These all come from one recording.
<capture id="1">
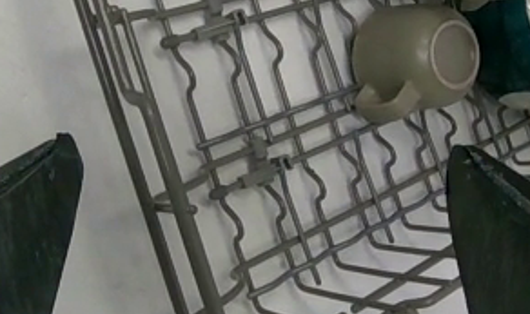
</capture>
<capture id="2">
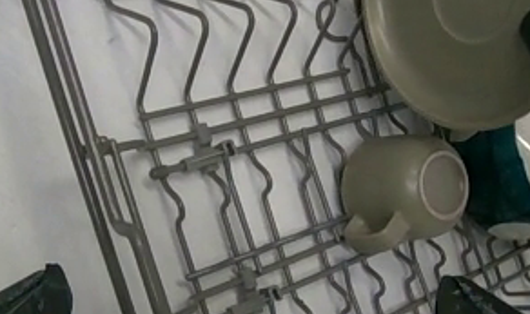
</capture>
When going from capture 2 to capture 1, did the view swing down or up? Down
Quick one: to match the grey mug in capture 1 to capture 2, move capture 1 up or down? Down
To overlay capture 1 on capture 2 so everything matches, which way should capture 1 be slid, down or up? Down
